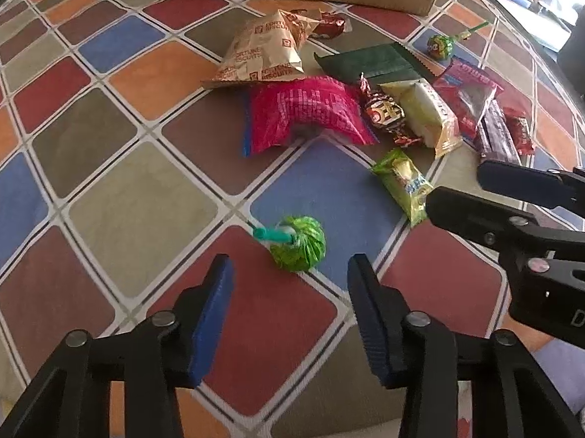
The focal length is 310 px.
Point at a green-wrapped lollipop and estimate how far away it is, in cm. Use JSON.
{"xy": [297, 241], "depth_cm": 12.4}
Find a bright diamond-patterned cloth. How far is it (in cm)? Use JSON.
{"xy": [104, 193], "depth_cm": 14.9}
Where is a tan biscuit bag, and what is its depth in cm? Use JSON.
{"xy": [261, 54], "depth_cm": 17.3}
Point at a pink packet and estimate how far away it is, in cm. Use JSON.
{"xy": [304, 113], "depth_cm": 15.6}
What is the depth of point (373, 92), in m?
0.185
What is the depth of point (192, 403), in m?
0.101
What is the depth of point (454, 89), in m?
0.202
